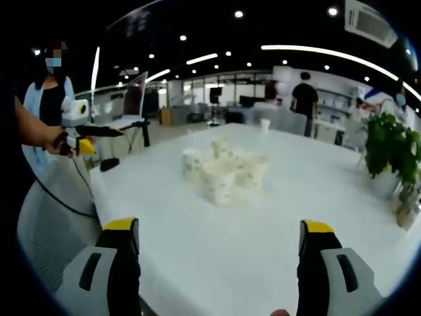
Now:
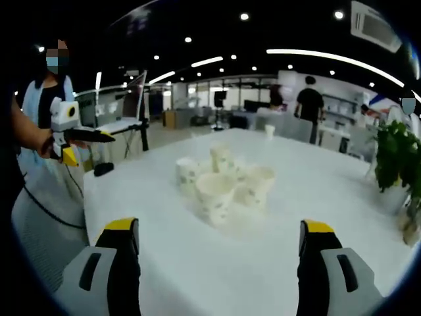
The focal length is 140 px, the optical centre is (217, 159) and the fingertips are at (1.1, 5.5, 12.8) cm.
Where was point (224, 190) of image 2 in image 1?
[227, 170]
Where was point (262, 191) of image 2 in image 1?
[259, 174]
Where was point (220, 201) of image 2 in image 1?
[224, 181]
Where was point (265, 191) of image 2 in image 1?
[262, 175]
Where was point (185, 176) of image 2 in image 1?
[190, 164]
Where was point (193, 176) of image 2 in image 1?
[198, 163]
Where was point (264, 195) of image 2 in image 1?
[260, 178]
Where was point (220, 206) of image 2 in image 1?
[224, 186]
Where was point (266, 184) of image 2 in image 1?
[262, 168]
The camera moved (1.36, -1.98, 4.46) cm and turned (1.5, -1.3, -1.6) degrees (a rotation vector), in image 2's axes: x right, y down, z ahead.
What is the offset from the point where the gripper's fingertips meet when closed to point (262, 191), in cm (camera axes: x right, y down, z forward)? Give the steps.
In image 1: (259, 174)
Lens distortion: too large to triangulate
Depth ≈ 27.8 cm
Right of the camera ≈ 9.5 cm
Down from the camera ≈ 6.7 cm
From the fingertips = (right, down, depth) − fingertips = (9.5, 6.7, 27.8) − (1.1, 5.5, 12.8) = (8.4, 1.2, 15.0) cm
Would closing now pinch that exact spot? no
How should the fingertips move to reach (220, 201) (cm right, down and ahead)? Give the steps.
In image 1: (224, 181)
Lens distortion: too large to triangulate
Depth ≈ 22.8 cm
Right of the camera ≈ 0.5 cm
Down from the camera ≈ 7.0 cm
From the fingertips = (right, down, depth) − fingertips = (0.5, 7.0, 22.8) − (1.1, 5.5, 12.8) = (-0.6, 1.5, 10.0) cm
Would closing now pinch that exact spot? no
